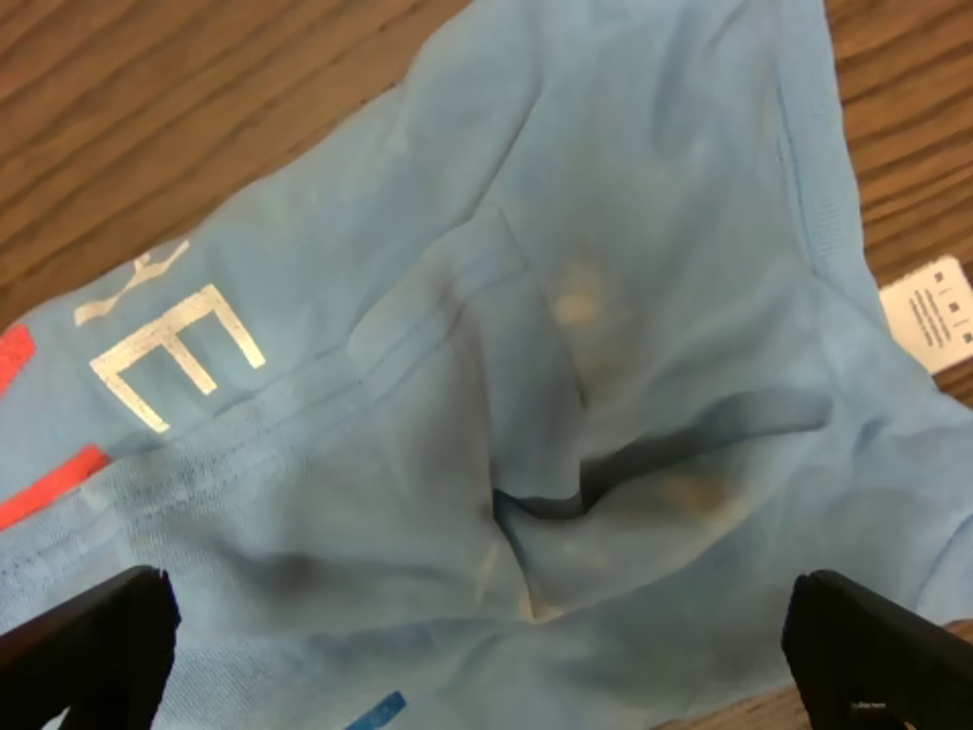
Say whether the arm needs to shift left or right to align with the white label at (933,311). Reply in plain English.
To grasp the white label at (933,311), the jaws have to slide right.
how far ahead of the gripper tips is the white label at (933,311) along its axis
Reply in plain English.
The along-axis distance from the fingertips to the white label at (933,311) works out to 8.8 centimetres.
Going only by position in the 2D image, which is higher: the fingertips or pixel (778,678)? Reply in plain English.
In the 2D image, the fingertips appear higher than pixel (778,678).
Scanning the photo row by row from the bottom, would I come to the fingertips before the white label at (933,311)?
Yes.
